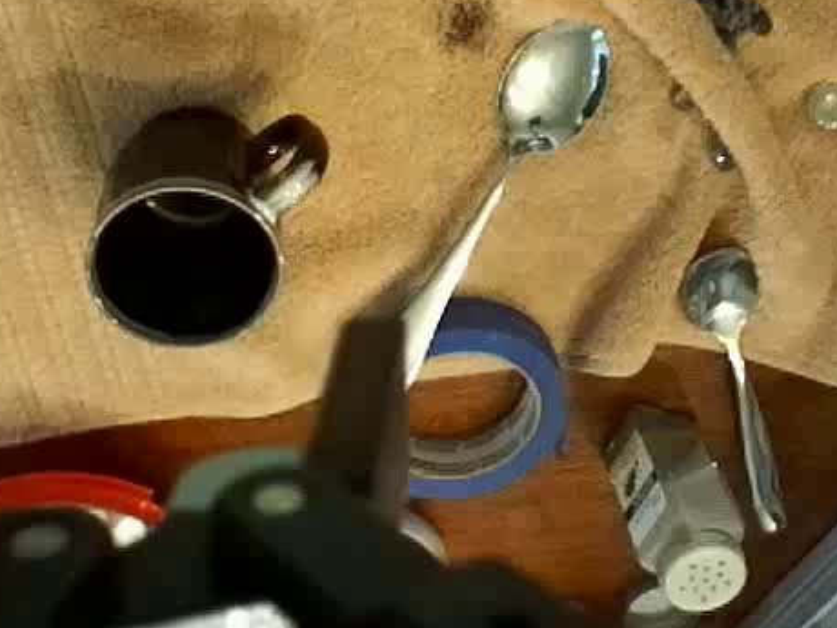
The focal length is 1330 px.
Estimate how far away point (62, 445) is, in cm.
64.3
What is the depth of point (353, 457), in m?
0.126
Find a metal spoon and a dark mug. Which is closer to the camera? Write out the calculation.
Metal spoon: pixel (719, 283), depth ≈ 63.1 cm
Dark mug: pixel (210, 182), depth ≈ 49.2 cm
Depths: 49.2 < 63.1
Answer: dark mug
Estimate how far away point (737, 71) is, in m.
0.570
